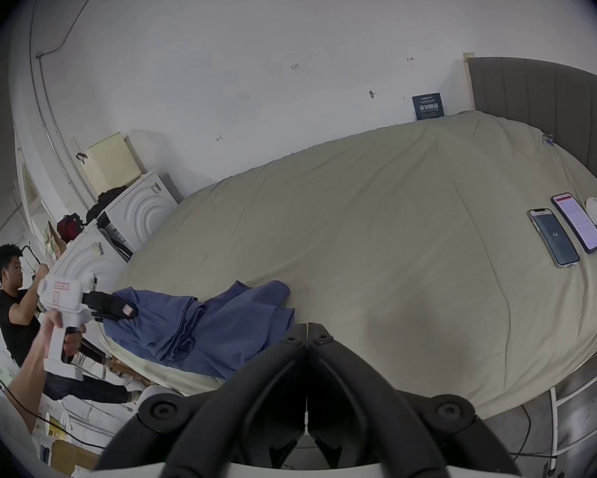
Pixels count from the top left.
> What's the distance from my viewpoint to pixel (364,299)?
0.301 m
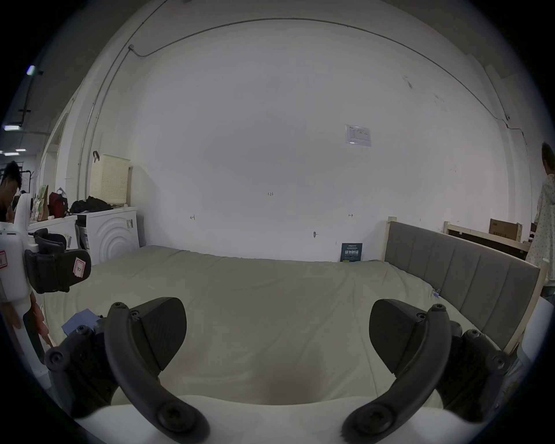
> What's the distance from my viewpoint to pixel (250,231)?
1.237 m
